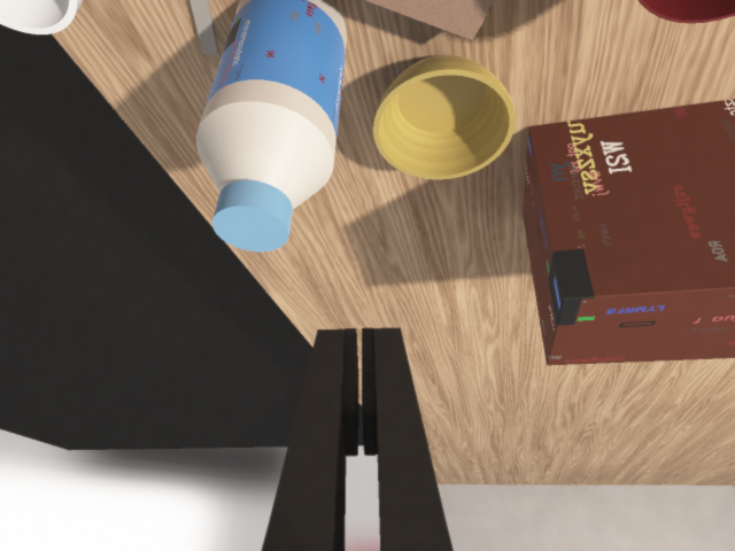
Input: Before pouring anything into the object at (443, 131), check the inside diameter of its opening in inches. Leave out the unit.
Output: 2.9
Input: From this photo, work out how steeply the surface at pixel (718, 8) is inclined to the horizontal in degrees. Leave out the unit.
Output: 89
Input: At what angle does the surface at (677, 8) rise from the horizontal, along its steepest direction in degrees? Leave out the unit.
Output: 89
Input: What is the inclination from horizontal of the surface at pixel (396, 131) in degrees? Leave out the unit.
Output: 64
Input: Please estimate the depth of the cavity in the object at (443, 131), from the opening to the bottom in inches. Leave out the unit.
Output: 1.1
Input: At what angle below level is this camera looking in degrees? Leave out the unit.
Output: 32
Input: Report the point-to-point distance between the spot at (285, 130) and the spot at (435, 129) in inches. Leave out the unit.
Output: 5.7
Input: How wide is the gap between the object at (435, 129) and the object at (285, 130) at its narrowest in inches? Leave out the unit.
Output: 0.9
